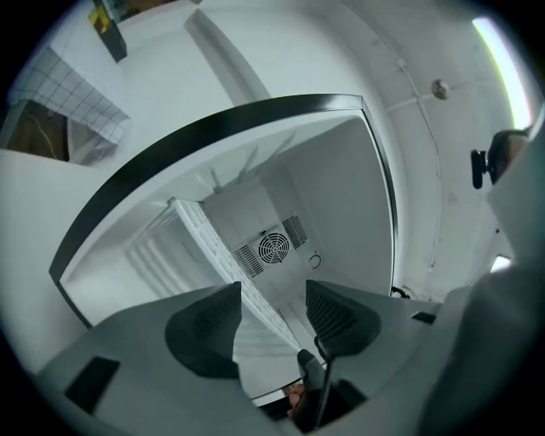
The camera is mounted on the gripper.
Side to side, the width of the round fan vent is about 3.3 inches.
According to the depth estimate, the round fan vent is 12.8 inches from the camera.
